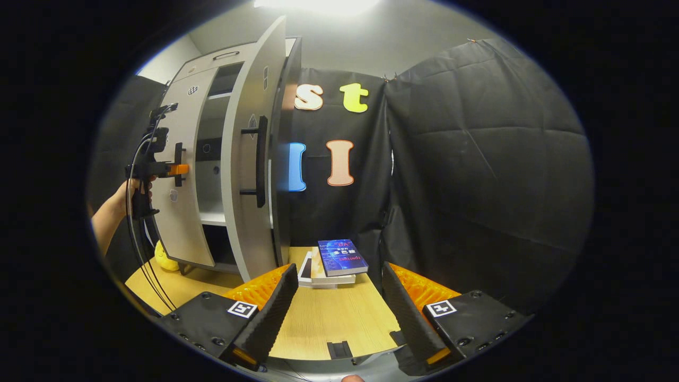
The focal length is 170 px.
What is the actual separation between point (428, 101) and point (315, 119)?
0.682 metres

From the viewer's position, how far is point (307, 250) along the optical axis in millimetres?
836

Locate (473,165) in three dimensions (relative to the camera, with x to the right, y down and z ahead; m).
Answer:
(0.553, -0.138, 0.537)

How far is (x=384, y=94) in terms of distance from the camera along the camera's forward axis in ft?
3.436

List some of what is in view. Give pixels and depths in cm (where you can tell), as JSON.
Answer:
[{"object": "wooden worktop", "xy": [329, 318], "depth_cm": 39.5}, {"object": "shoe cabinet", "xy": [212, 158]}]

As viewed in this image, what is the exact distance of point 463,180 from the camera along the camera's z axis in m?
0.590

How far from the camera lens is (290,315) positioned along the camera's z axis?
39.4cm

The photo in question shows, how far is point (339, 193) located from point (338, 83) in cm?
88.8

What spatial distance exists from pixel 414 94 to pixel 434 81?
0.567ft

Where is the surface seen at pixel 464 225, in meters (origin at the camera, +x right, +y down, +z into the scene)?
(0.540, 0.152, 0.589)

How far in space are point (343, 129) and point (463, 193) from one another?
0.804 metres

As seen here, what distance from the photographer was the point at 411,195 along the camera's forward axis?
876mm

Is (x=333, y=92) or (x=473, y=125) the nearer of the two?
(x=473, y=125)

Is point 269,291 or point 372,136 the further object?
point 372,136

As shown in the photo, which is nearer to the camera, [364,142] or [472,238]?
[472,238]

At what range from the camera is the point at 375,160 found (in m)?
1.059

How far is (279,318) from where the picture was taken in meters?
0.079

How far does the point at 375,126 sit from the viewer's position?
1063 mm
